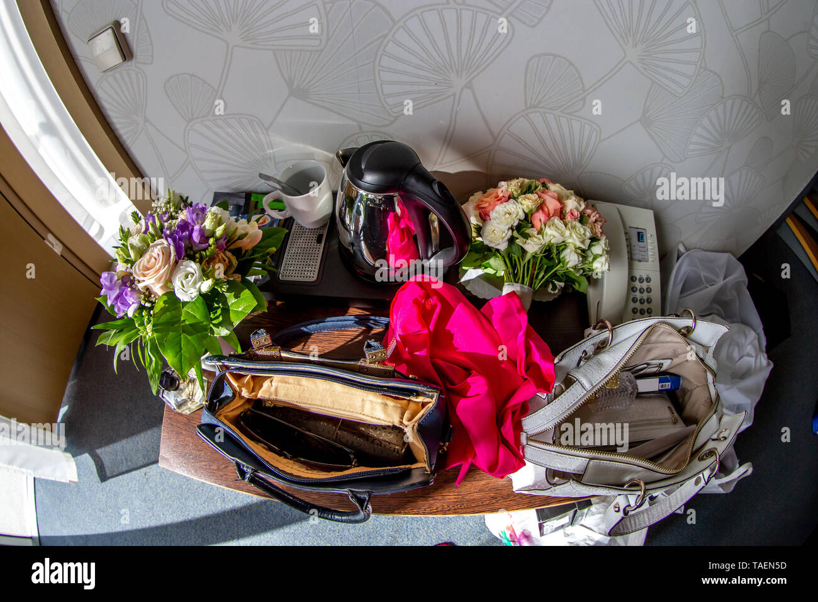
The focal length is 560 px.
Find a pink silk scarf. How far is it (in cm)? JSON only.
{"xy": [472, 368], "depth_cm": 72.0}
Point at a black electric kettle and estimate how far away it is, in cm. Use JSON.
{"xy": [383, 214], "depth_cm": 69.1}
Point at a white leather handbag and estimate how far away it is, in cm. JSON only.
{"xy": [650, 460], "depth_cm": 74.7}
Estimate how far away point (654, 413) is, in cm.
78.4
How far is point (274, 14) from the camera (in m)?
0.689
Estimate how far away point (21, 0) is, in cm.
71.6
